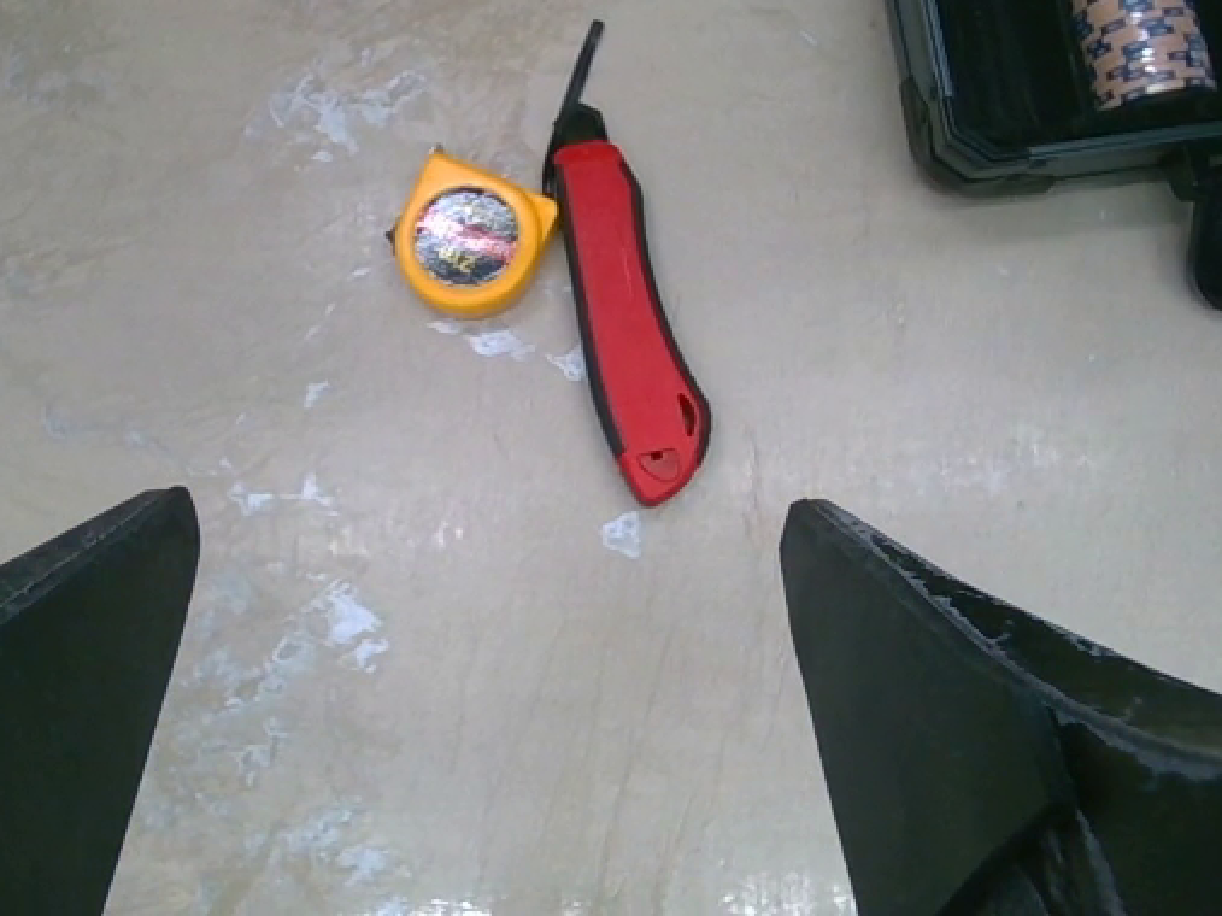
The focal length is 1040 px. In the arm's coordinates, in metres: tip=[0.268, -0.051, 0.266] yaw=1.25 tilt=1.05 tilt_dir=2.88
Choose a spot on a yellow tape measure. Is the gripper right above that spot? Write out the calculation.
Yellow tape measure: pixel (471, 230)
Spot straight below the gripper: (575, 544)
Gap right in the image ≈ -0.039 m
Gap up in the image ≈ 0.119 m
Image right, in the arm's axes = (cos(yaw), sin(yaw)) = (cos(1.25), sin(1.25)) = (0.315, 0.949)
Image up, in the arm's axes = (-sin(yaw), cos(yaw)) = (-0.949, 0.315)
Move = gap right × image right + gap up × image up = -0.039 × (0.315, 0.949) + 0.119 × (-0.949, 0.315) = (-0.125, 0.000) m
Target = tip + move = (0.268, -0.051) + (-0.125, 0.000) = (0.143, -0.051) m
Distance to move = √((-0.125)² + 0.000²) = 0.125 m
Lined up (within 0.02 m)? 0.125 ≥ 0.02, so no
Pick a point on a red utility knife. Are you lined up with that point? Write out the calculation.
Red utility knife: pixel (649, 403)
Spot straight below the gripper: (575, 544)
Gap right in the image ≈ 0.028 m
Gap up in the image ≈ 0.052 m
Image right, in the arm's axes = (cos(yaw), sin(yaw)) = (cos(1.25), sin(1.25)) = (0.315, 0.949)
Image up, in the arm's axes = (-sin(yaw), cos(yaw)) = (-0.949, 0.315)
Move = gap right × image right + gap up × image up = 0.028 × (0.315, 0.949) + 0.052 × (-0.949, 0.315) = (-0.041, 0.043) m
Target = tip + move = (0.268, -0.051) + (-0.041, 0.043) = (0.227, -0.008) m
Distance to move = √((-0.041)² + 0.043²) = 0.059 m
Lined up (within 0.02 m)? 0.059 ≥ 0.02, so no
